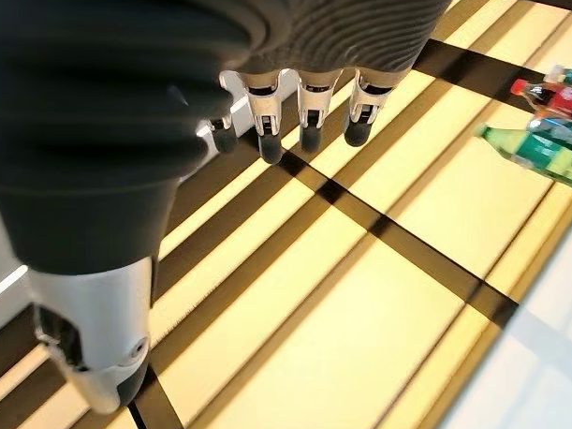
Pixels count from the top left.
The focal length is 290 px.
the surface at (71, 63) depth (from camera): 47 mm
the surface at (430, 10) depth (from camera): 77 mm
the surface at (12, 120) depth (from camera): 48 mm
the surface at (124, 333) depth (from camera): 66 mm
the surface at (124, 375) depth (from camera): 70 mm
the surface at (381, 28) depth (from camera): 78 mm
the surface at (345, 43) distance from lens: 82 mm
